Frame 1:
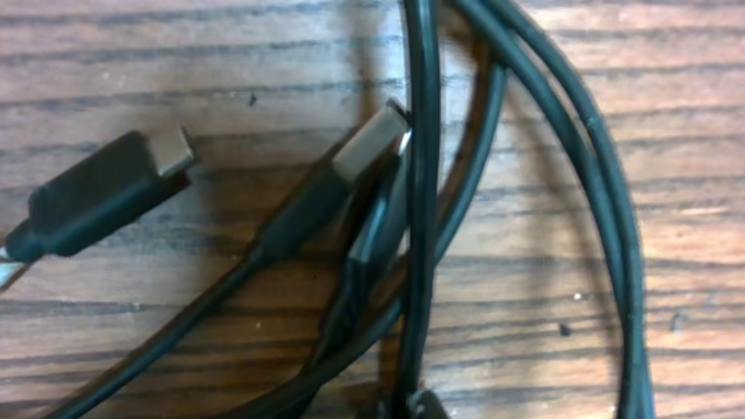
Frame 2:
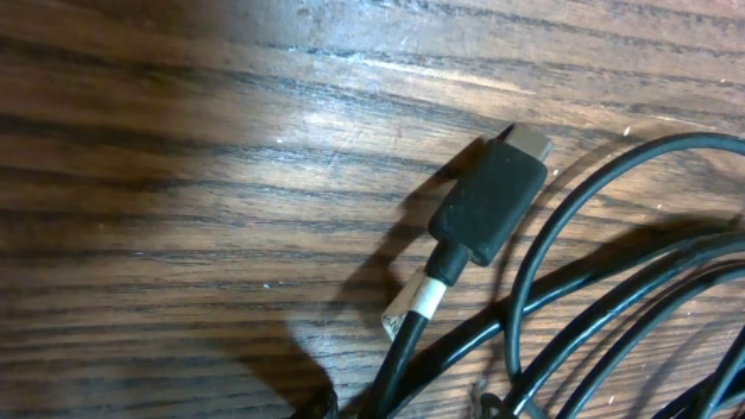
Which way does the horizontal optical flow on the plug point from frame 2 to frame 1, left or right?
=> Left
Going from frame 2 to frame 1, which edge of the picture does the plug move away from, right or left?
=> Right
